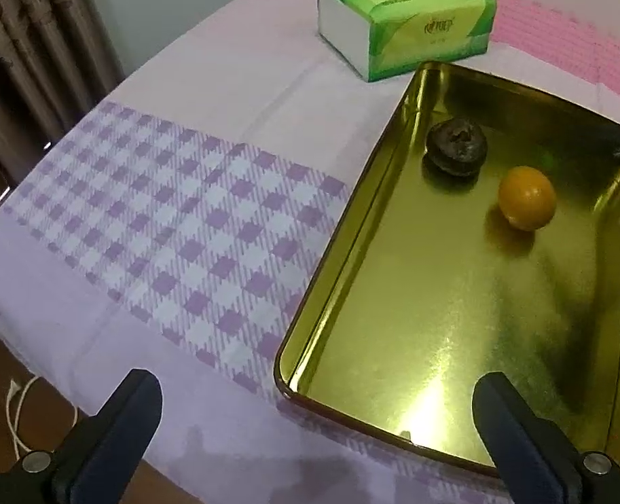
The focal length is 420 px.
Who's closer to the camera, pixel [392, 286] or pixel [121, 132]? Use a full sentence. -> In the comparison between pixel [392, 286] and pixel [121, 132], the closer to the camera is pixel [392, 286].
distance pixel [244, 148] and pixel [130, 219]
Use a full sentence. -> The segment joining pixel [244, 148] and pixel [130, 219] has a length of 0.097 m.
How far from the camera would you say pixel [130, 219] is? Use a full sentence. -> The camera sees pixel [130, 219] at a depth of 0.273 m.
Report the depth difference of pixel [276, 174] with respect to pixel [481, 305]. Use a full sentence. -> The depth offset of pixel [276, 174] relative to pixel [481, 305] is 0.059 m.
